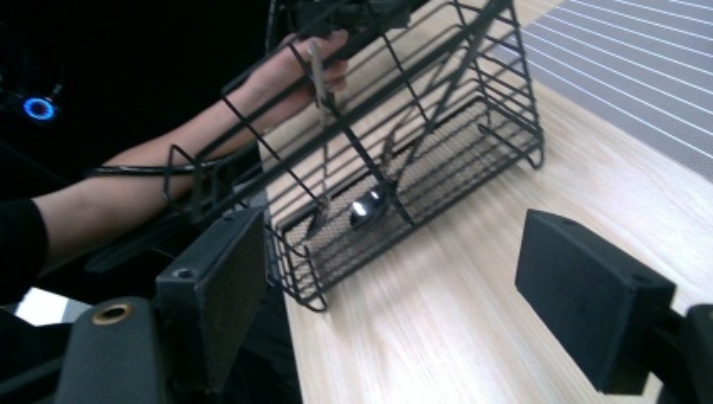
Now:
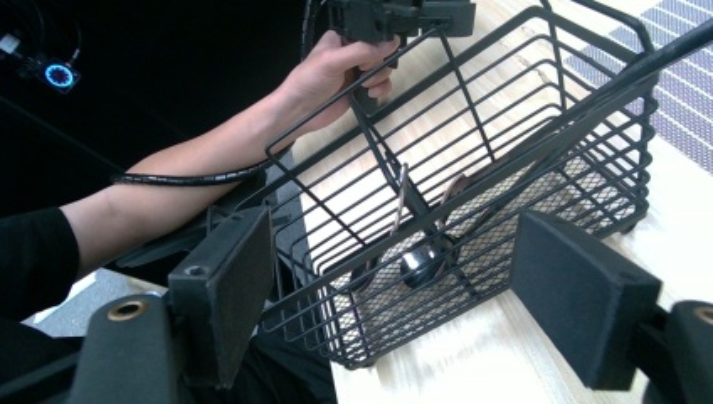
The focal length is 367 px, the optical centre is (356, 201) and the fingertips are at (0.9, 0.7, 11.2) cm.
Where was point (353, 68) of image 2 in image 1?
[309, 61]
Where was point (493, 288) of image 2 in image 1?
[427, 218]
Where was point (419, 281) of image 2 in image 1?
[366, 226]
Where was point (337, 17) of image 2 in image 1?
[295, 20]
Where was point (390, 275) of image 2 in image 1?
[341, 226]
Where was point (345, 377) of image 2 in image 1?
[298, 313]
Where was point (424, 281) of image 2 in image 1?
[370, 224]
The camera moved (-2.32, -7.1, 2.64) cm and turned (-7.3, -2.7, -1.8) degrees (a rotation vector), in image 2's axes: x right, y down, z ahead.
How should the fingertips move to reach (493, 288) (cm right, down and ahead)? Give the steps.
Same point in image 1: (427, 218)
Lens distortion: small
With the camera's turn undone = (427, 218) rotated by (7.3, 2.7, 1.8) degrees = (445, 174)
Disparity in y = 174 − 288 = -114 px
Pixels from centre = 174 − 201 = -27 px
Depth = (focal length × move down − pixels from centre × move ahead) / disparity = (367 × (-7.1) − (-27) × 2.64) / (-114) = (-2605.7 − (-71.28)) / (-114) = -2534.42 / (-114) = 22.2 cm
Right of the camera = (x − centre x) × depth / focal length = (493 − 356) × 22.2 / 367 = 8.3 cm
Down from the camera = (y − centre y) × depth / focal length = (288 − 201) × 22.2 / 367 = 5.3 cm
From the fingertips = (right, down, depth) − fingertips = (8.3, 5.3, 22.2) − (0.9, 0.7, 11.2) = (7.4, 4.6, 11.0) cm
Would the fingertips close on that exact spot? no
